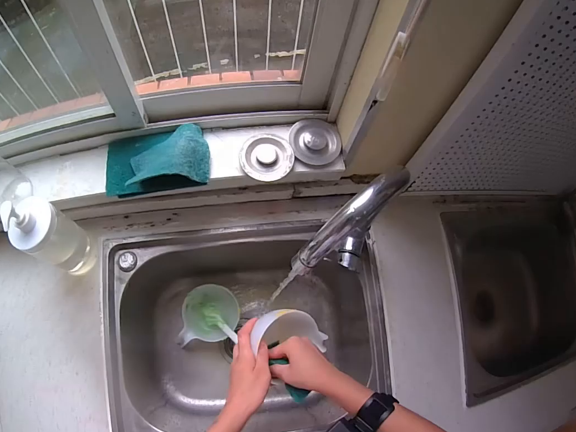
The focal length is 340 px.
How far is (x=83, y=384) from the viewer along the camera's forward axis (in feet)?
1.53

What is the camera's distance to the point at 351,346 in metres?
0.67

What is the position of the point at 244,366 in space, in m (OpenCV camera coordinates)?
(-0.058, 0.210, 0.439)

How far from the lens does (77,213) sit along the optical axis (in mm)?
551

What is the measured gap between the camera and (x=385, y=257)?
0.61m

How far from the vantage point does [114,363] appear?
494mm

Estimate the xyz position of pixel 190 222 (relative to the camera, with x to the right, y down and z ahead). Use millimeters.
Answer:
(-175, 10, 596)

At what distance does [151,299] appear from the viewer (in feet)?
2.21

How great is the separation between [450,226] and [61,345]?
0.81 m

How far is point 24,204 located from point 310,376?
487 mm

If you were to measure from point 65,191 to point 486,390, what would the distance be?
878mm

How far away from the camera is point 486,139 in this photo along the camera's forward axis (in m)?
0.44

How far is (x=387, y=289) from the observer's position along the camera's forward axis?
0.59m

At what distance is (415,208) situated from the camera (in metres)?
0.66

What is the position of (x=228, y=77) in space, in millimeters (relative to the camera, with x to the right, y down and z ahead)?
(-115, -291, 661)
